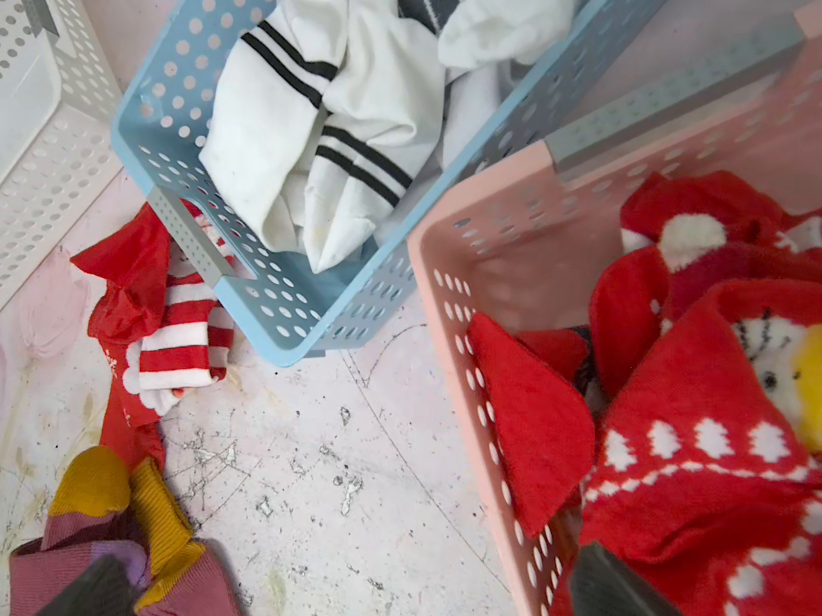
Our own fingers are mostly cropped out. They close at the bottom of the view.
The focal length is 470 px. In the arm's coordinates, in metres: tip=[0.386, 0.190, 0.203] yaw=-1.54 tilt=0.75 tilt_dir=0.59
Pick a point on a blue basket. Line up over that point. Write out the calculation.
Blue basket: at (302, 314)
Spot straight below the gripper: (493, 460)
Offset right in the picture ≈ -0.101 m
Offset up in the picture ≈ 0.077 m
Picture right, in the arm's axes = (cos(yaw), sin(yaw)) = (cos(-1.54), sin(-1.54)) = (0.031, -1.000)
Picture up, in the arm's axes = (-sin(yaw), cos(yaw)) = (1.000, 0.031)
Move = offset right * picture right + offset up * picture up = -0.101 * (0.031, -1.000) + 0.077 * (1.000, 0.031) = (0.074, 0.103) m
Goal = tip + move = (0.386, 0.190) + (0.074, 0.103) = (0.460, 0.293) m
Distance to move = sqrt(0.074^2 + 0.103^2) = 0.127 m
Already lined up (within 0.02 m)? 0.127 >= 0.02, so no
